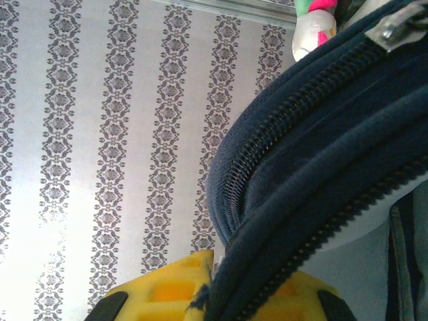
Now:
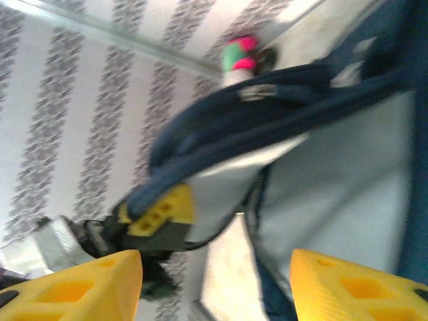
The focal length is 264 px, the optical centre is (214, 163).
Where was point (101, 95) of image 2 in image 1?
[162, 63]
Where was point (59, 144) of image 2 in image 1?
[129, 118]
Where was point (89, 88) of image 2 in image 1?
[150, 57]
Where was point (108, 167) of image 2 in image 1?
[176, 138]
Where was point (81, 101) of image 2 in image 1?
[144, 71]
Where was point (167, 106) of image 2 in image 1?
[232, 66]
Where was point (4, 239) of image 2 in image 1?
[95, 209]
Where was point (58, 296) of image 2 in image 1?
on the gripper
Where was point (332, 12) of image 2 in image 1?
out of view
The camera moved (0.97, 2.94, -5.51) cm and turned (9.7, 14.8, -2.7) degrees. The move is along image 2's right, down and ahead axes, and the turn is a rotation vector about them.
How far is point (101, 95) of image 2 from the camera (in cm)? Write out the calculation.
Match in image 1: (162, 63)
Lens distortion: small
Without the rotation = (162, 63) rotated by (-9.7, -14.8, 2.7) degrees = (94, 101)
Parallax in x = 94 − 101 = -7 px, too small to triangulate
Depth by eye ≈ 72.1 cm
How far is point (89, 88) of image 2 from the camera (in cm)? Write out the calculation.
Match in image 1: (150, 57)
Lens distortion: small
Without the rotation = (150, 57) rotated by (-9.7, -14.8, 2.7) degrees = (82, 94)
Parallax in x = 82 − 89 = -7 px, too small to triangulate
Depth by eye ≈ 70.8 cm
